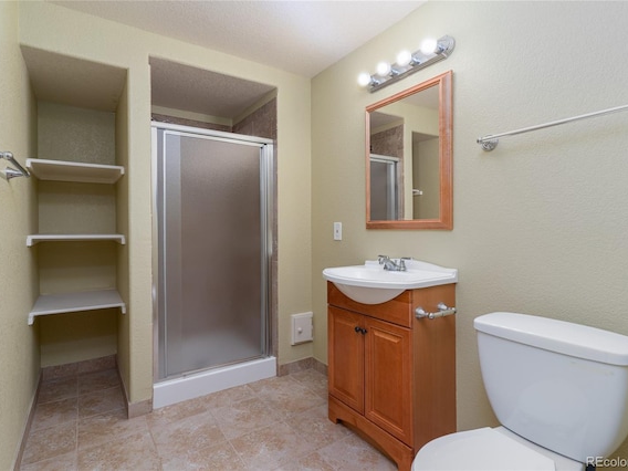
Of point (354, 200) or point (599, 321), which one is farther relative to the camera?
point (354, 200)

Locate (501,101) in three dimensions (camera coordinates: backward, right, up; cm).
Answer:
(-150, 82, 59)

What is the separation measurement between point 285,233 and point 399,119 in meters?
1.14

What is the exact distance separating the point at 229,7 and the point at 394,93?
3.33 ft

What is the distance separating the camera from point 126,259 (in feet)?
6.89

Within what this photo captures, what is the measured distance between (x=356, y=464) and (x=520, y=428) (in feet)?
2.60

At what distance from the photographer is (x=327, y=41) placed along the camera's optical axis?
2142mm

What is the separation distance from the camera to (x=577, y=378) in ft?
3.39

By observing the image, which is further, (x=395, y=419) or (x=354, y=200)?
(x=354, y=200)

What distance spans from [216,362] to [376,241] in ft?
4.58

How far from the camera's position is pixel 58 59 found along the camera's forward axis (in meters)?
1.85

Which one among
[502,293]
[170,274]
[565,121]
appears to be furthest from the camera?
[170,274]

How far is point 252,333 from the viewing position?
8.30 feet

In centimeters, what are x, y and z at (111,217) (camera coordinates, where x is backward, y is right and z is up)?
(-276, -169, 15)

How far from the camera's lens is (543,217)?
4.48 ft

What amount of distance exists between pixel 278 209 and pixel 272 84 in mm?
921

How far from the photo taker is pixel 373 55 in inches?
83.7

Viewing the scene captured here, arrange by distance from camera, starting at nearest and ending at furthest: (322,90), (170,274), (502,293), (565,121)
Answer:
(565,121)
(502,293)
(170,274)
(322,90)

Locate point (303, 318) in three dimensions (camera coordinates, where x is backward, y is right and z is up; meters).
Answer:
(-2.64, -0.08, -0.65)

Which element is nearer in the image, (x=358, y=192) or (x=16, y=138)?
(x=16, y=138)

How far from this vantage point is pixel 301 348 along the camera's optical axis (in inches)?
105

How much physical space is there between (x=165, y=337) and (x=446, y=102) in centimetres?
213

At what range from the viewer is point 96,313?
8.90 feet
